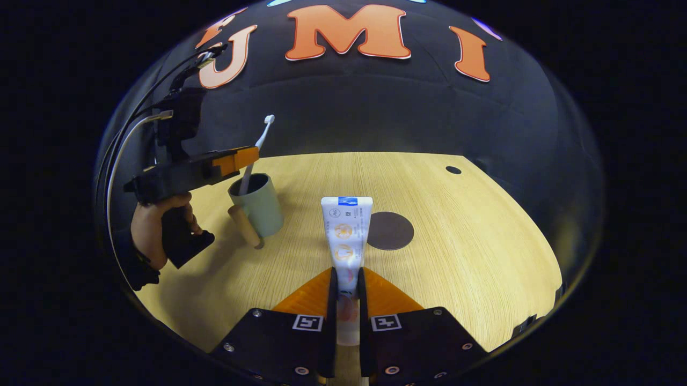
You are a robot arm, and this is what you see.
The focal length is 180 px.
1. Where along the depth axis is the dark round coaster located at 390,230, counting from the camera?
About 25.6 cm
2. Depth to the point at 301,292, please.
About 10.1 cm
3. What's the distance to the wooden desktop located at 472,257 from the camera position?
About 19.3 cm
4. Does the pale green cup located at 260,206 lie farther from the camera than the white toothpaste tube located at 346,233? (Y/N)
Y
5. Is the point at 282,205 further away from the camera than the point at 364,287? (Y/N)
Y
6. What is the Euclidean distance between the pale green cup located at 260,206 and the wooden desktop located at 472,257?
About 32.4 cm
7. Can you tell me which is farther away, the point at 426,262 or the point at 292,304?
The point at 426,262
